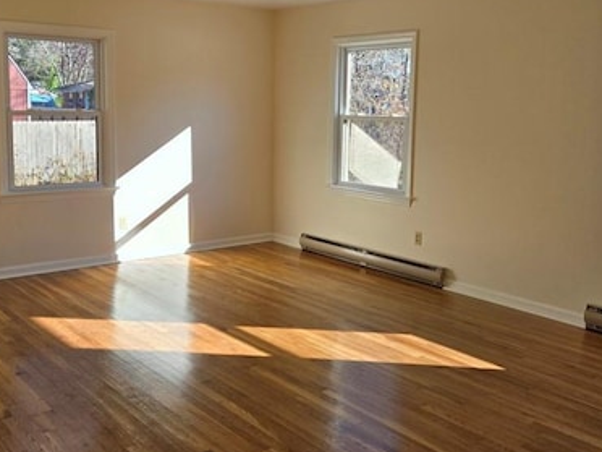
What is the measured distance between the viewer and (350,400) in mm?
3323

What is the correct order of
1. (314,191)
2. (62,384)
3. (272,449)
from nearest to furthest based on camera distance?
(272,449), (62,384), (314,191)

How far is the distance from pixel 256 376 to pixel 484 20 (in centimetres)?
313

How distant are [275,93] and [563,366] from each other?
13.4 feet

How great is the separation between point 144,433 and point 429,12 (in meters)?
3.92

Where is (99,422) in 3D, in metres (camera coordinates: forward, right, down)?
(2.99, -0.91, 0.88)

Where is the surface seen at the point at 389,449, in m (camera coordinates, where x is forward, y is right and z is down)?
(2.88, 0.37, 0.94)

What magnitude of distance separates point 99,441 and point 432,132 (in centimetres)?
364

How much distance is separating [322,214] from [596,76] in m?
2.88

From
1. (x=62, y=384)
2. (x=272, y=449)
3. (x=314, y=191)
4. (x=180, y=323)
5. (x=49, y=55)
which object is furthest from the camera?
(x=314, y=191)

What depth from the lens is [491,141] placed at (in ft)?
16.5

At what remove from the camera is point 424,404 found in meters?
3.33

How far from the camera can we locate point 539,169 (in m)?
4.75

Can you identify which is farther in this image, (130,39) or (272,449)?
(130,39)

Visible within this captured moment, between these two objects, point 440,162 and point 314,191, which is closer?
point 440,162

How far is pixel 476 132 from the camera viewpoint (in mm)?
5100

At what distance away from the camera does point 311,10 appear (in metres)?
6.32

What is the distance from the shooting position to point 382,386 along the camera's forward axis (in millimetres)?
3505

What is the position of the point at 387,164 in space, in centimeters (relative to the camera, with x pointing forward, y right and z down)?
(593, 76, -55)

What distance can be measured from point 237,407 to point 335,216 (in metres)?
3.40

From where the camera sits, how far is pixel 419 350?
404cm

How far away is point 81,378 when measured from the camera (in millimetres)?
3443
